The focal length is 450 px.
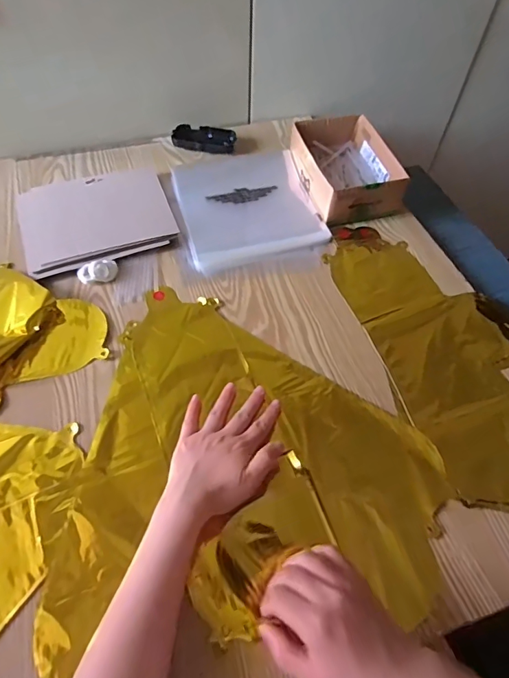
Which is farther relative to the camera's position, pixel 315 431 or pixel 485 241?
pixel 485 241

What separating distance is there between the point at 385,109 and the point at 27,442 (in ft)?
3.038

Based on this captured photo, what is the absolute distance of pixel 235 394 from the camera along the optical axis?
20.55 inches

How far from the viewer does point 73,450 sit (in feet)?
1.588

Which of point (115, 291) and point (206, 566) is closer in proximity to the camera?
point (206, 566)

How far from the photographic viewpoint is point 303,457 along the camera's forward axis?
1.603ft

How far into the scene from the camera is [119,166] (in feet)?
2.480

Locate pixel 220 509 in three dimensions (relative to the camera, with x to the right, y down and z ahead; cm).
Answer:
(-3.0, 14.9, 41.0)

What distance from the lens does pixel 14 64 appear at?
2.085 ft

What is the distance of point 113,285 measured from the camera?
60.9 centimetres

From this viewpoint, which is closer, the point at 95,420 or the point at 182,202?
the point at 95,420

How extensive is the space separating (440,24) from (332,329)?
0.671 metres

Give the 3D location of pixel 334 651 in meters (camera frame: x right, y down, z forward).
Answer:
(0.055, 0.216, 0.333)

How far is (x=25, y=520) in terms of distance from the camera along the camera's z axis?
446 mm

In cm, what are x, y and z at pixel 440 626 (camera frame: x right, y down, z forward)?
(15.9, 24.4, 40.9)

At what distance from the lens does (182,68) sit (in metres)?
0.738

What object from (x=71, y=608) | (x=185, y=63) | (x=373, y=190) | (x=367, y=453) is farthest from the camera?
(x=185, y=63)

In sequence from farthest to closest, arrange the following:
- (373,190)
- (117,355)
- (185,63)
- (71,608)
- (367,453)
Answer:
(185,63) → (373,190) → (117,355) → (367,453) → (71,608)

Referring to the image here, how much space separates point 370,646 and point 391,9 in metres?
0.939

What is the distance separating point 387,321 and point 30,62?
0.645 m

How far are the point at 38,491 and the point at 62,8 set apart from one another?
25.28 inches

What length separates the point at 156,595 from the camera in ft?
1.194

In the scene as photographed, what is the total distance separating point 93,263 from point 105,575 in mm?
375
